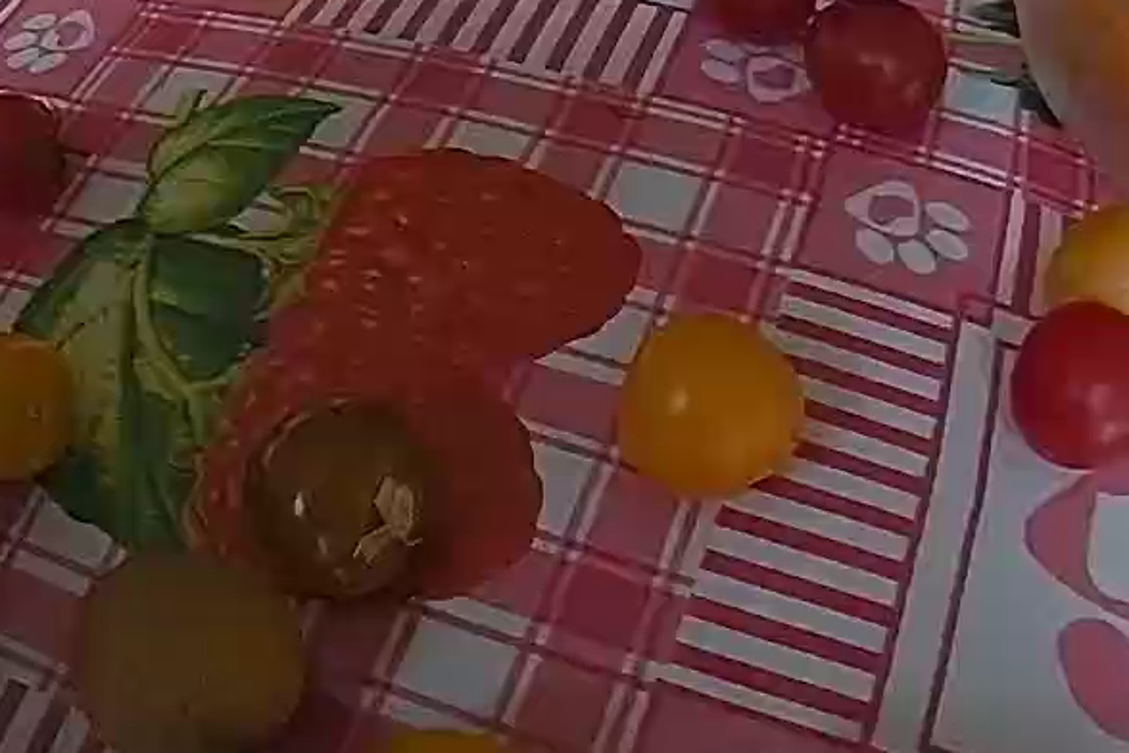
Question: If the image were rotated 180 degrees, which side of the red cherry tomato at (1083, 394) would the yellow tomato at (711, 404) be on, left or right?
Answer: Right.

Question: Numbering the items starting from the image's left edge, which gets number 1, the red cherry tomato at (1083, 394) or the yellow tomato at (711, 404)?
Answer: The yellow tomato.

